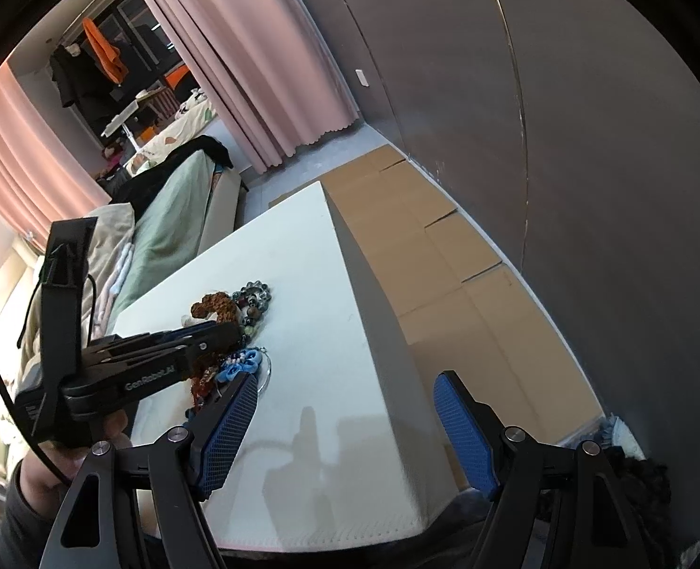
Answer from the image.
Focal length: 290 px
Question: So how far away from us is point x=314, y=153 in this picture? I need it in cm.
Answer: 160.0

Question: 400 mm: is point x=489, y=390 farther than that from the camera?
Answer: yes

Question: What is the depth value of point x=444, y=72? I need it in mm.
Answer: 490

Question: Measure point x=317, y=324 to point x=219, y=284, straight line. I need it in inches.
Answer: 6.4

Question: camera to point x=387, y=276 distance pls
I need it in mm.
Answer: 804

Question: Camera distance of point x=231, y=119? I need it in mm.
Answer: 1309

